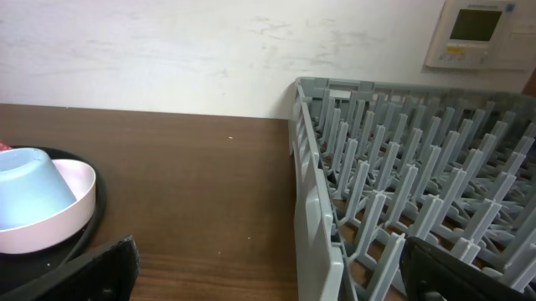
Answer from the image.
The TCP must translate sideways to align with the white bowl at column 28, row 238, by 22.9 cm to the left.
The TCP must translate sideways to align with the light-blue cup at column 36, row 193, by 22.6 cm to the left.
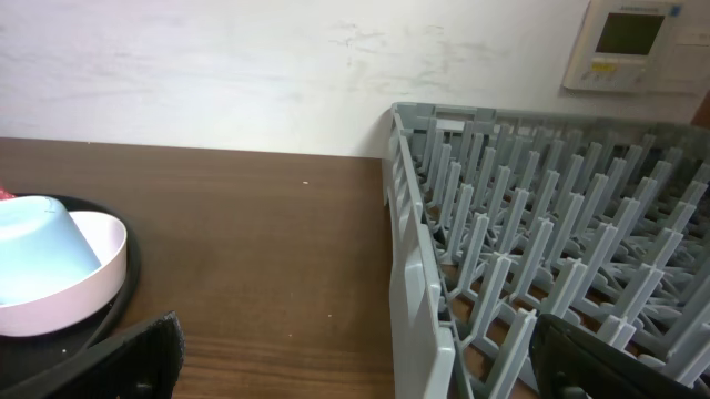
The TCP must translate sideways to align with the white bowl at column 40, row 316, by 22.8 cm to the left.
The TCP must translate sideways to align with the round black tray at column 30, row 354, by 23.9 cm to the left.
